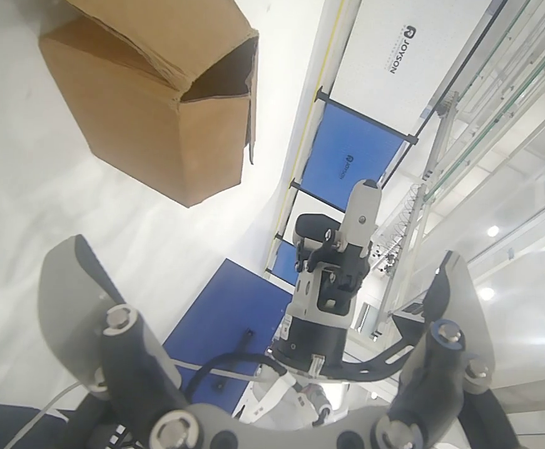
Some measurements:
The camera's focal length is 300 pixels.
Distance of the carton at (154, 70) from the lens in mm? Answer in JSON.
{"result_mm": 141}
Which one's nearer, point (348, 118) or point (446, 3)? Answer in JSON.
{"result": "point (446, 3)"}
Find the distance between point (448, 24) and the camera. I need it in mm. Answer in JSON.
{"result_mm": 2321}
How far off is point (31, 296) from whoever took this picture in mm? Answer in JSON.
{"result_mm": 221}
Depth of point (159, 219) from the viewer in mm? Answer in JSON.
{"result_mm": 339}
